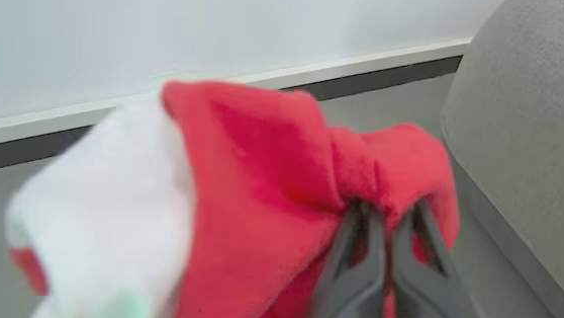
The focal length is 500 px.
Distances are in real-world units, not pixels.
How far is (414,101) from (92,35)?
0.473 meters

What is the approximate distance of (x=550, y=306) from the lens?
49.4 centimetres

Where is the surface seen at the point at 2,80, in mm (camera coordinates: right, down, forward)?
(-291, -83, 574)

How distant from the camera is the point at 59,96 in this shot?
615 mm

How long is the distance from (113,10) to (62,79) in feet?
0.335

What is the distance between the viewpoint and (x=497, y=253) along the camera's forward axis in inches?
23.37

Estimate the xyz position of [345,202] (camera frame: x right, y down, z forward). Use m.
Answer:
(0.013, 0.009, 0.097)

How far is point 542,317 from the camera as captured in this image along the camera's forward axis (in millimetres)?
533

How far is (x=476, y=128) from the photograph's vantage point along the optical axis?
1.705ft

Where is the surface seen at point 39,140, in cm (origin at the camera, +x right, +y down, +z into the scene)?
(-28.1, -2.2, 63.9)

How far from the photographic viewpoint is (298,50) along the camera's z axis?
69.7 centimetres

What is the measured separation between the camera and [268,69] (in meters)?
0.702

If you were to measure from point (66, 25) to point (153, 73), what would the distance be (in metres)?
0.110

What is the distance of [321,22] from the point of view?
677mm

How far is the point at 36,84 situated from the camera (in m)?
0.593
